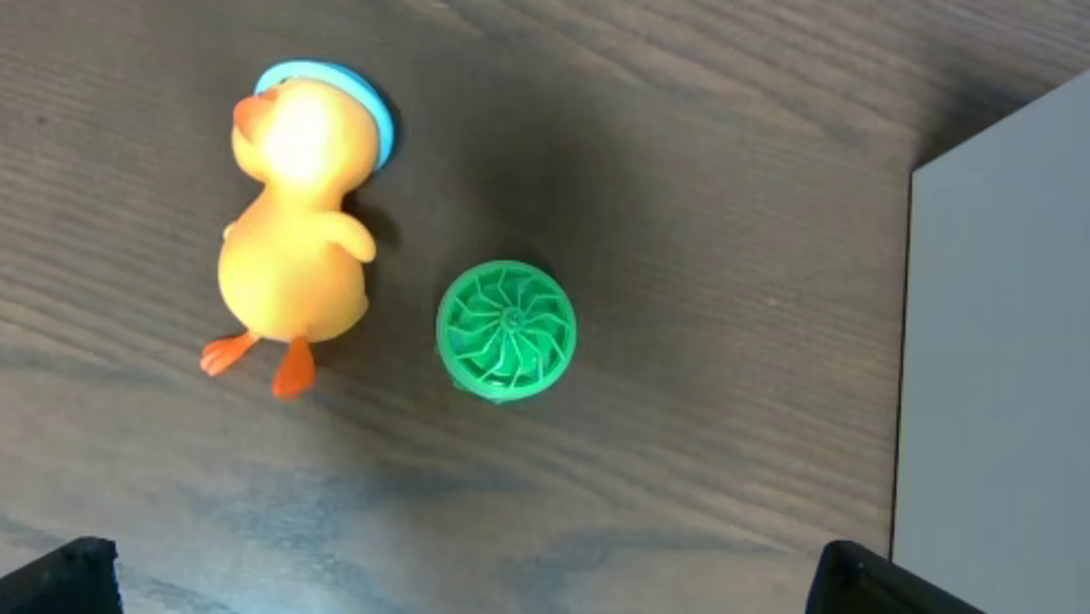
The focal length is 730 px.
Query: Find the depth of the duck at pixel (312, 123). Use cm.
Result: 25.1 cm
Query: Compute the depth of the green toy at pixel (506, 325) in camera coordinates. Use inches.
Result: 10.2 in
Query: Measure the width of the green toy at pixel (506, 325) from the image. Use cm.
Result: 5.0 cm
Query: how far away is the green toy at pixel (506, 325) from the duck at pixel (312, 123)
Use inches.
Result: 3.9 in
